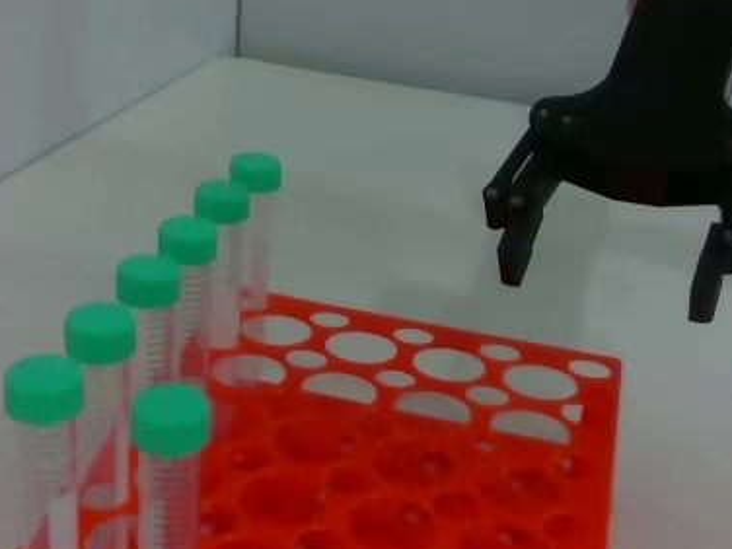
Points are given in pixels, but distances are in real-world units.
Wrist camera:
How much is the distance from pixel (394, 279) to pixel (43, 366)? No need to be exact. 36 centimetres.
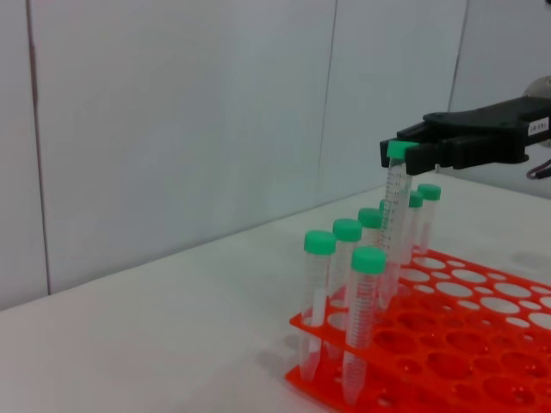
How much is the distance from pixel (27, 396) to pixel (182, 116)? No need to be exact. 30 centimetres.
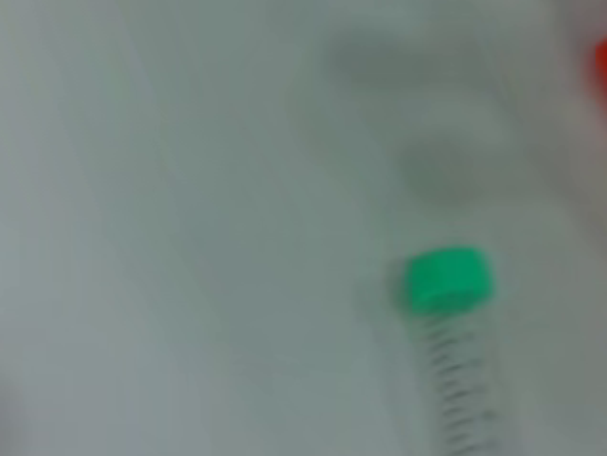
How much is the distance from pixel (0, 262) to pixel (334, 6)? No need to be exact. 13 centimetres.
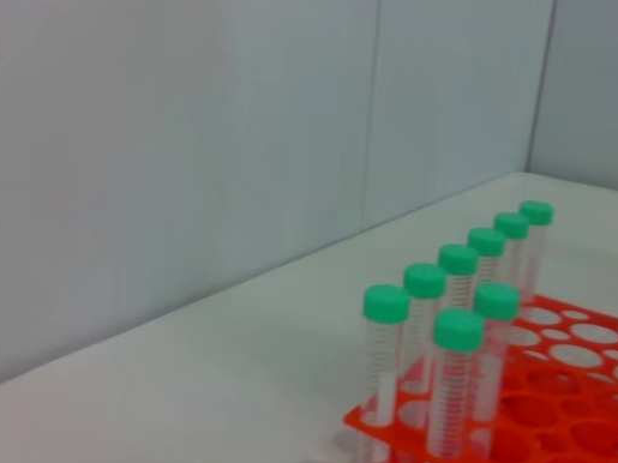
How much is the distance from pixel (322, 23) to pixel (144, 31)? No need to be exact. 18 centimetres.
